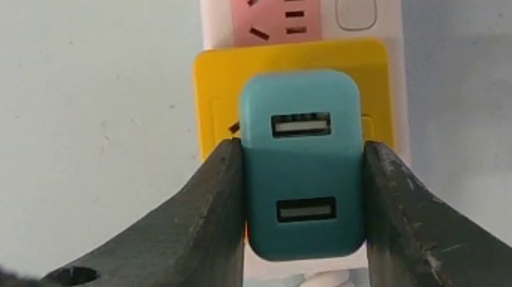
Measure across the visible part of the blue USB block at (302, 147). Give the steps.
Physical size ≈ 3.9 cm
Endpoints: (297, 72), (310, 257)
Size in the image = √((310 − 297)² + (257 − 72)²) = 185 px
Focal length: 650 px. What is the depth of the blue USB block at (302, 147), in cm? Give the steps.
Depth = focal length × physical size ÷ size in the image = 650 × 3.9 ÷ 185 = 13.7 cm
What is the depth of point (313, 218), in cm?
13.5
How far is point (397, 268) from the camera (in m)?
0.082
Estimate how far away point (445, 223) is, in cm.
9.4
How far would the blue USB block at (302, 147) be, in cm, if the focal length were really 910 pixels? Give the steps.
Depth = focal length × physical size ÷ size in the image = 910 × 3.9 ÷ 185 = 19.2 cm
